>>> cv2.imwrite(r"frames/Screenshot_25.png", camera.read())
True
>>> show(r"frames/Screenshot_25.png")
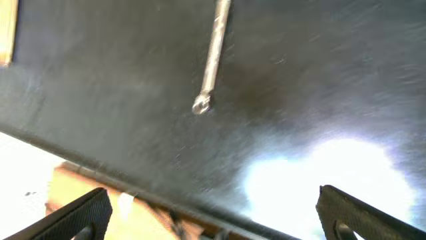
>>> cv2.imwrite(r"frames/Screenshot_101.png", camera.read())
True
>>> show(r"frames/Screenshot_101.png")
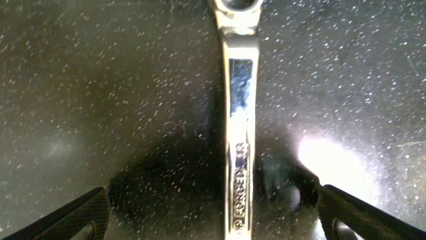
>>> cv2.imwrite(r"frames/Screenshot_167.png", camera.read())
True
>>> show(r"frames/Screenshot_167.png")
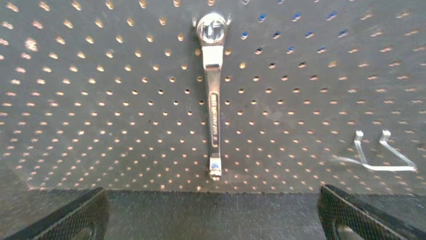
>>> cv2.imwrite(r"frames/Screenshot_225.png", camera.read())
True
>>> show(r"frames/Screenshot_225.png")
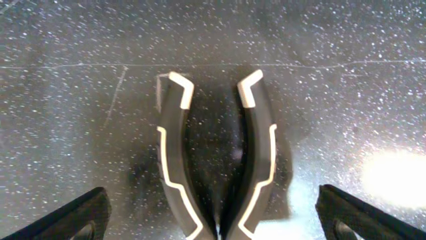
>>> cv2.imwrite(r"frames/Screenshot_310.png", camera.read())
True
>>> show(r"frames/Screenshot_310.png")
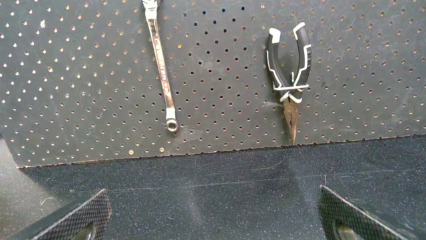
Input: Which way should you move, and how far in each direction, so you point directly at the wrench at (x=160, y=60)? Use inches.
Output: Left by 3.2 inches, up by 0.6 inches
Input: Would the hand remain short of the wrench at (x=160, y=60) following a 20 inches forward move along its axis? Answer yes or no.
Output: No
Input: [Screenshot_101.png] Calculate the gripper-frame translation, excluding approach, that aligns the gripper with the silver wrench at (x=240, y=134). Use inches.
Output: Right by 0.5 inches, up by 1.1 inches
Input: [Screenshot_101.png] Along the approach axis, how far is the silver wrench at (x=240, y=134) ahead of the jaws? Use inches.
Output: 0.5 inches
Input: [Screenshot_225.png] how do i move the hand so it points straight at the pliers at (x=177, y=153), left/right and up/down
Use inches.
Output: Left by 0.6 inches, up by 0.7 inches
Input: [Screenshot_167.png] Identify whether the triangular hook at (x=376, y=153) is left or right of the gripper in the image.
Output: Right
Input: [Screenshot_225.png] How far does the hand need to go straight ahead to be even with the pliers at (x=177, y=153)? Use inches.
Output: 0.4 inches
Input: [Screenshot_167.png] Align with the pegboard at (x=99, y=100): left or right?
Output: Left
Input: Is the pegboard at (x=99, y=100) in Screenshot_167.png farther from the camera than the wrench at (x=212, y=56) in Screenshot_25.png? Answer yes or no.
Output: No
